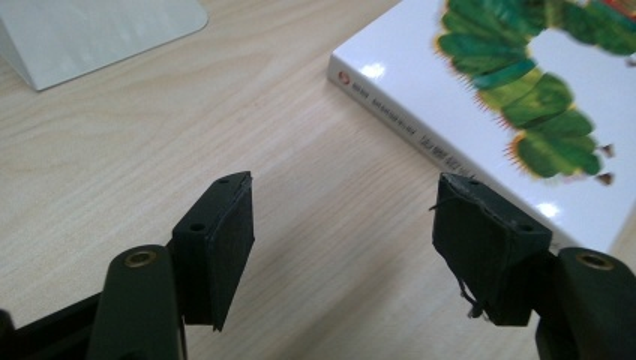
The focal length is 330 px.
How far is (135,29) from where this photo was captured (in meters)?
0.159

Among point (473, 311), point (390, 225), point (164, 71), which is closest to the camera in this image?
point (473, 311)

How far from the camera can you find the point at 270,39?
16.4 cm

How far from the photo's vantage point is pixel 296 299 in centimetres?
11.2

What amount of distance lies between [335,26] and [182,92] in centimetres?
8.6

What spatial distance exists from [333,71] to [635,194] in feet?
0.429

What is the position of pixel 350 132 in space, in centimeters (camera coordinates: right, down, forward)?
(1.5, -2.1, 14.4)

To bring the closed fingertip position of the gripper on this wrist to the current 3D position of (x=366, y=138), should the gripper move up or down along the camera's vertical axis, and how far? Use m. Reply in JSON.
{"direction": "up", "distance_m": 0.025}

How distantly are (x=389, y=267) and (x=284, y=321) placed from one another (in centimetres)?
4.2

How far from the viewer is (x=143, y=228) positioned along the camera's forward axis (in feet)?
0.387

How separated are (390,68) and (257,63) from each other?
0.064m

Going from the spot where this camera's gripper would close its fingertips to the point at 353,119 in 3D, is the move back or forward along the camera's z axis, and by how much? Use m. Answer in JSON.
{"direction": "forward", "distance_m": 0.035}

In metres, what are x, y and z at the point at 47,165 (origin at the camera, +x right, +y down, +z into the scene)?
(-0.105, -0.005, 0.125)

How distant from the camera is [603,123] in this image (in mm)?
136

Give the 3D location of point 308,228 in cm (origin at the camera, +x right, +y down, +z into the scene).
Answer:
(-0.3, 1.9, 12.3)

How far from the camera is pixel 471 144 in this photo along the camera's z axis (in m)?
0.128

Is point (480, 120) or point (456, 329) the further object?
point (480, 120)

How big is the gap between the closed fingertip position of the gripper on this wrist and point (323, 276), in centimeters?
2.9

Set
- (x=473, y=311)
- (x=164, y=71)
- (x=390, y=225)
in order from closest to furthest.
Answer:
(x=473, y=311) < (x=390, y=225) < (x=164, y=71)

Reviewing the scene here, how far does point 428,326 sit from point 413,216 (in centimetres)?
4.0

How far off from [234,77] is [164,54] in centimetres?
3.6

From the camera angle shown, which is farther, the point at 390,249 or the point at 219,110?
the point at 219,110

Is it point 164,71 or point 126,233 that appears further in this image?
point 164,71

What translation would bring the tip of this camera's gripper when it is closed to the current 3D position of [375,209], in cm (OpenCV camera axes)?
(1.3, 0.5, 1.6)

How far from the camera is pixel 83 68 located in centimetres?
14.6

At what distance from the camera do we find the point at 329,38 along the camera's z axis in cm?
16.8

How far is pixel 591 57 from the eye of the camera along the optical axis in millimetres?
150
